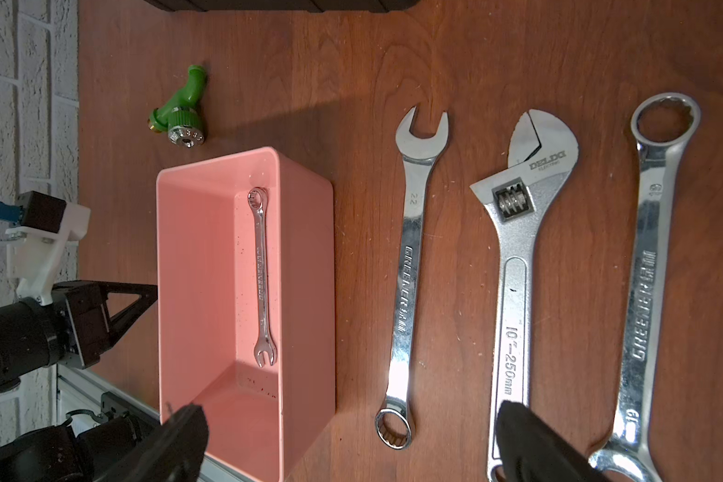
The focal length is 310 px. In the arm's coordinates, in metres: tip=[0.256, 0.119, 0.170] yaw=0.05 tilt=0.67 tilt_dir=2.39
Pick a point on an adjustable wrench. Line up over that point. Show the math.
Adjustable wrench: pixel (513, 280)
Spot straight below the gripper: (462, 319)
Offset right in the image ≈ 0.035 m
Offset up in the image ≈ 0.031 m
Image right, in the arm's axes = (cos(yaw), sin(yaw)) = (cos(0.05), sin(0.05)) = (0.999, 0.050)
Image up, in the arm's axes = (-sin(yaw), cos(yaw)) = (-0.050, 0.999)
Move = offset right * image right + offset up * image up = 0.035 * (0.999, 0.050) + 0.031 * (-0.050, 0.999) = (0.033, 0.033) m
New position = tip + move = (0.256, 0.119) + (0.033, 0.033) = (0.289, 0.152) m
Length of the move = sqrt(0.033^2 + 0.033^2) = 0.047 m
Lined up before moving (within 0.02 m)? 0.047 >= 0.02, so no
